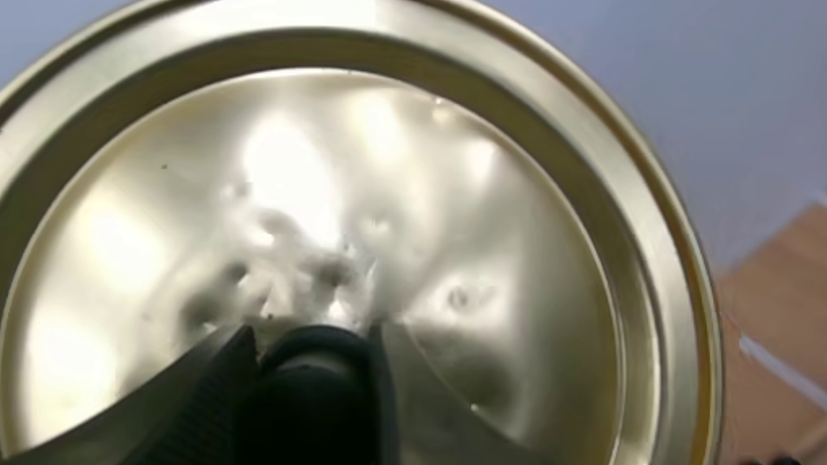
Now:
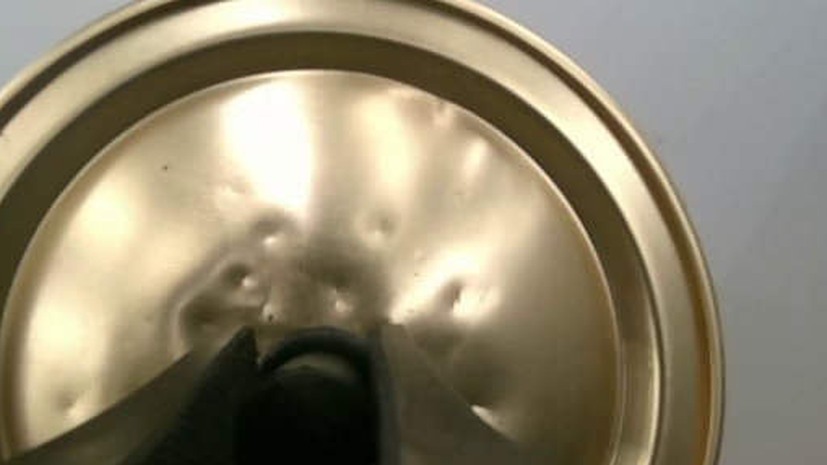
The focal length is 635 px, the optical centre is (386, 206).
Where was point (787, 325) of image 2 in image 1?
[658, 102]
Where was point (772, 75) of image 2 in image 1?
out of view
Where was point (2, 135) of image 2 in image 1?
moved
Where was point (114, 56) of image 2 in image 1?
moved
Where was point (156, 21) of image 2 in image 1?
moved
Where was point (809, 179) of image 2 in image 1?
out of view
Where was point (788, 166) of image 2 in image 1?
out of view
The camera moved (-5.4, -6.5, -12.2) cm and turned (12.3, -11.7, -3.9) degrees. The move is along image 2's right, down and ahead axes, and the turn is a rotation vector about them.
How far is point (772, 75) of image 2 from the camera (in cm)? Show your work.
Match in image 1: out of view, so can't triangulate
Estimated depth ≈ 44.4 cm
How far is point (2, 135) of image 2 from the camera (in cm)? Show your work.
Match in image 1: it moved, so can't triangulate
Estimated depth ≈ 15.6 cm
